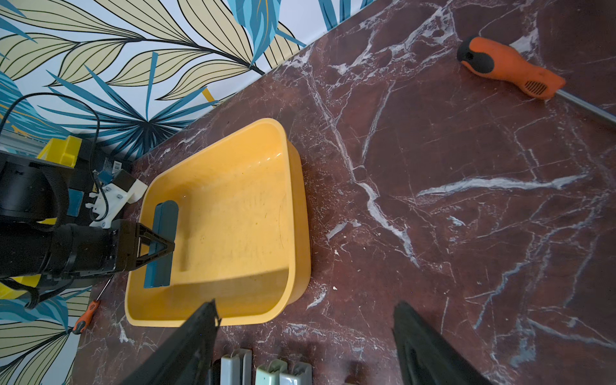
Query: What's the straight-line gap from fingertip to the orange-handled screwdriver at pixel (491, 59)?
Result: 11.7 inches
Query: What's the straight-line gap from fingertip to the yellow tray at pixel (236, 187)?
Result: 13.5 inches
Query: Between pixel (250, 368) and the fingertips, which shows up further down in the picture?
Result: pixel (250, 368)
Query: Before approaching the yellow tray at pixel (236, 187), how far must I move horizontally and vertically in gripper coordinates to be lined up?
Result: left: 5.1 inches and down: 3.6 inches
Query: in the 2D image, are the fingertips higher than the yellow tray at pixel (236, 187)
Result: no
